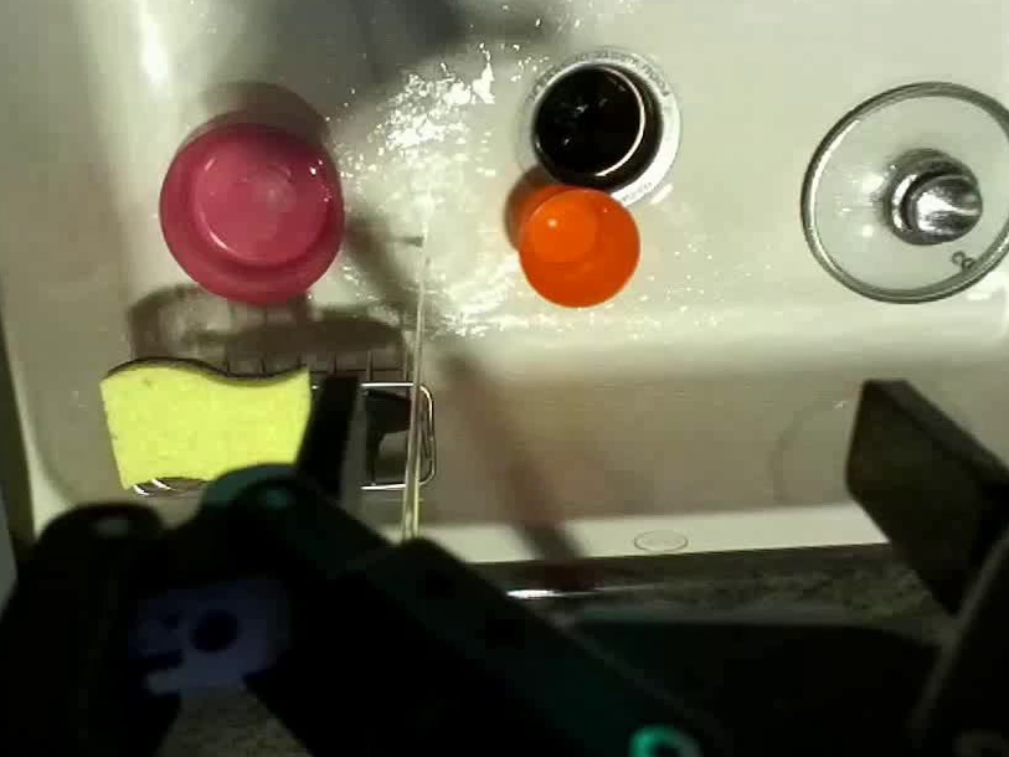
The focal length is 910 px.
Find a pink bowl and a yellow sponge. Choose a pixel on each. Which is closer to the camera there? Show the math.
Pink bowl: at (252, 195), depth ≈ 61.1 cm
Yellow sponge: at (202, 425), depth ≈ 51.2 cm
Comparison: 51.2 < 61.1
Answer: yellow sponge
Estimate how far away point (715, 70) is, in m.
0.62
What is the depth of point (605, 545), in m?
0.51
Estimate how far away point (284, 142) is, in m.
0.60
